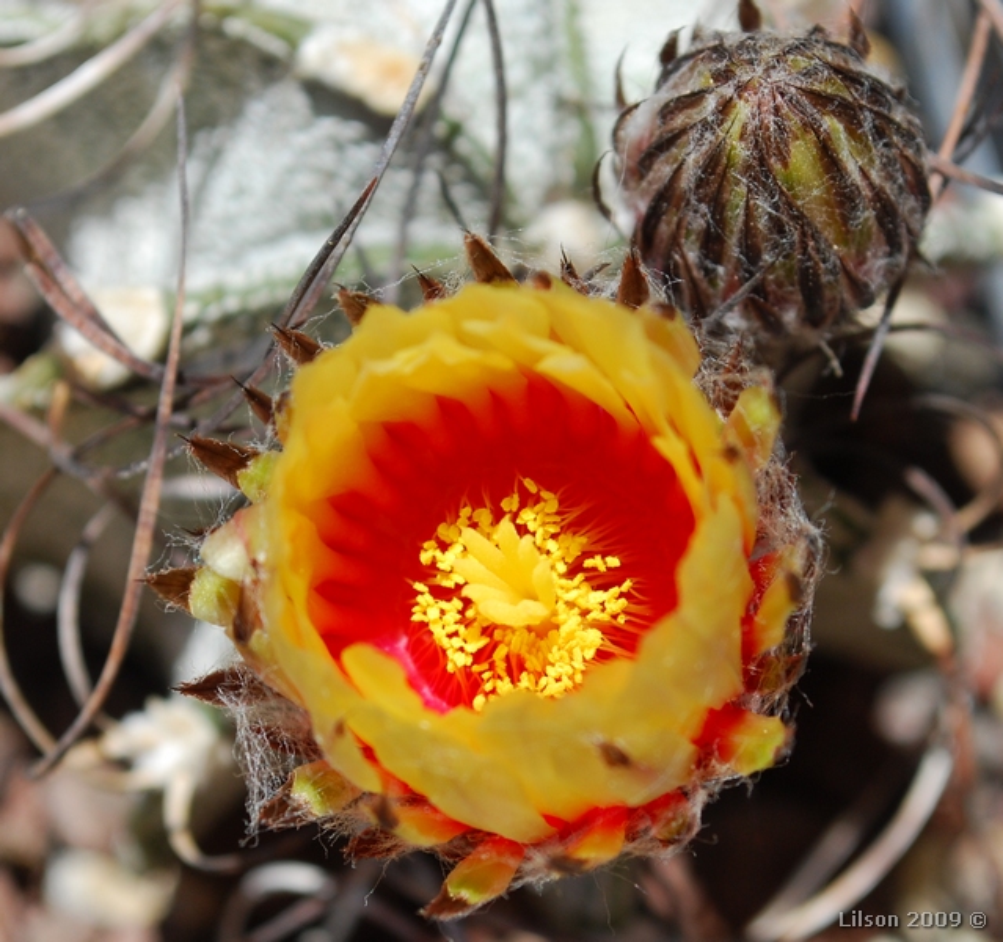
[INFO] the red flower center width: 2.8 centimetres
[INFO] range to the red flower center: 13.1 centimetres
